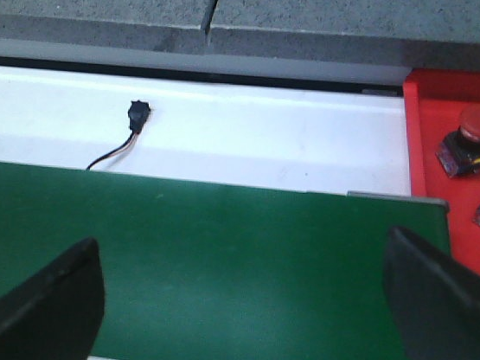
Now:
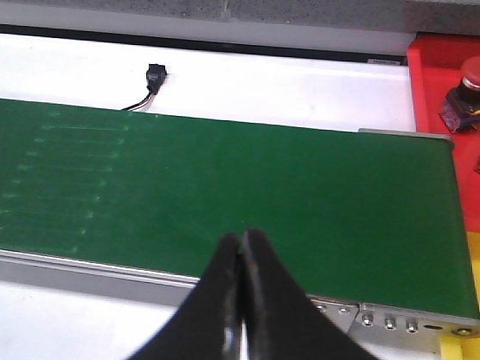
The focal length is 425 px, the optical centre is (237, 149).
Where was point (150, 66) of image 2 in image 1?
[133, 103]
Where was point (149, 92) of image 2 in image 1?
[131, 132]
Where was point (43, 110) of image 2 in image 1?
[16, 174]
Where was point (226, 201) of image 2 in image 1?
[208, 283]
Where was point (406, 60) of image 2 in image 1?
[402, 92]
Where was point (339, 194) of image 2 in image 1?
[328, 274]
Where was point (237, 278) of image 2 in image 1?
on the gripper
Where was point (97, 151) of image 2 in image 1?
[73, 224]
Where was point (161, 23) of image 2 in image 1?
[142, 56]
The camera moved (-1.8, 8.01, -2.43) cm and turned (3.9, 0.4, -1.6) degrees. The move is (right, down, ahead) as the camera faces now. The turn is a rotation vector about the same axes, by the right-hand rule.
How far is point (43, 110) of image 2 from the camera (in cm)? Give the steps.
Match in image 1: (16, 174)
Lens distortion: small
With the camera's turn undone = (16, 174) rotated by (-3.9, -0.4, 1.6) degrees = (10, 197)
Parallax in y = 197 - 110 = 87 px
Pixels from centre = 197 - 149 = 48 px
Depth = (focal length * move down - pixels from centre * move ahead) / parallax = (425 * 8.01 - 48 * (-2.43)) / 87 = (3404.25 - (-116.64)) / 87 = 3520.89 / 87 = 40.5 cm
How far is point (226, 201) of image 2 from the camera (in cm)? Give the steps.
Match in image 1: (208, 283)
Lens distortion: small
With the camera's turn undone = (208, 283) rotated by (-3.9, -0.4, 1.6) degrees = (200, 315)
Parallax in y = 315 - 201 = 114 px
Pixels from centre = 315 - 149 = 166 px
Depth = (focal length * move down - pixels from centre * move ahead) / parallax = (425 * 8.01 - 166 * (-2.43)) / 114 = (3404.25 - (-403.38)) / 114 = 3807.63 / 114 = 33.4 cm
